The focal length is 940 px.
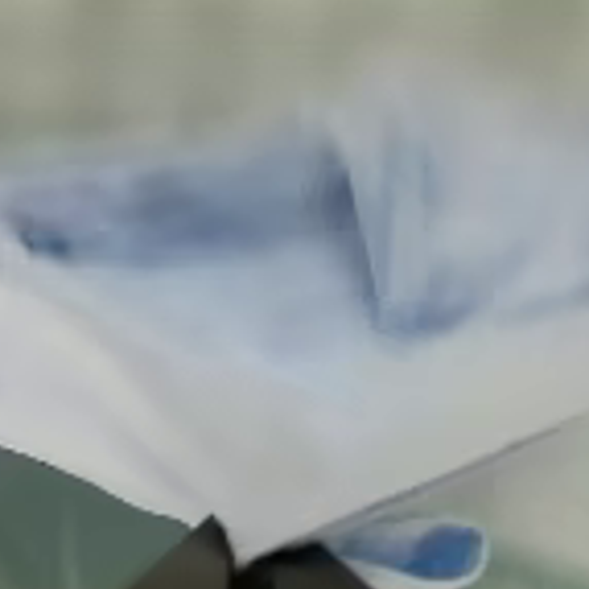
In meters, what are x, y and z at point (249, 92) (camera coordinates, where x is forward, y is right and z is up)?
(0.454, -0.022, 0.096)

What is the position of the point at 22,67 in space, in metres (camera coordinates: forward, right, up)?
(0.533, -0.154, 0.128)

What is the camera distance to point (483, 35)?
0.408 m

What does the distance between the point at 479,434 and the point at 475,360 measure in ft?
0.106

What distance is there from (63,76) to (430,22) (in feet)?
0.686

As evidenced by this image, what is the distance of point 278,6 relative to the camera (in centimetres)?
45.3

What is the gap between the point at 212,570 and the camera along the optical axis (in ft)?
0.505

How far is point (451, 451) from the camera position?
0.415 metres

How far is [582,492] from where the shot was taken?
1.323 ft

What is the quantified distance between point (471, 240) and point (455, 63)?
76 millimetres

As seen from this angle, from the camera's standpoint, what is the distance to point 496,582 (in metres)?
0.413

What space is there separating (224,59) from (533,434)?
228 mm

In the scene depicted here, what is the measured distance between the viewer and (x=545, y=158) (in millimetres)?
396

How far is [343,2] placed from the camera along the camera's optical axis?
436mm

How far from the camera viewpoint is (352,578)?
0.492 ft

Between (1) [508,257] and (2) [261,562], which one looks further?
(1) [508,257]

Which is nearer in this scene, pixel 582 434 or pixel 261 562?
pixel 261 562

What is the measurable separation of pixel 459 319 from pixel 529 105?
0.093m

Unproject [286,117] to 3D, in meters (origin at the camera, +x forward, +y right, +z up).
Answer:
(0.441, -0.004, 0.082)
